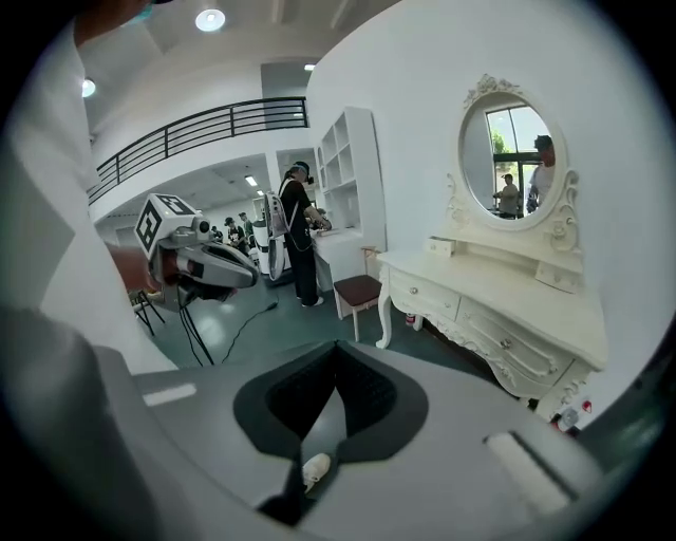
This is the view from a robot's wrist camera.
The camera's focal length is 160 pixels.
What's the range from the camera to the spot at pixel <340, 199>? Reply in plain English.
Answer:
The spot at pixel <340, 199> sits about 1.93 metres away.
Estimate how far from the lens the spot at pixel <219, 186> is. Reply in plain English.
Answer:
About 3.46 metres.
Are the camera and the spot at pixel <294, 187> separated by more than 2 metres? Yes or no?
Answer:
No
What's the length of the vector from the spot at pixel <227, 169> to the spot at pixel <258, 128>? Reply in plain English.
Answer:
Roughly 1.20 metres.
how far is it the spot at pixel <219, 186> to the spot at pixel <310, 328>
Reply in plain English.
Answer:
My estimate is 4.51 metres.
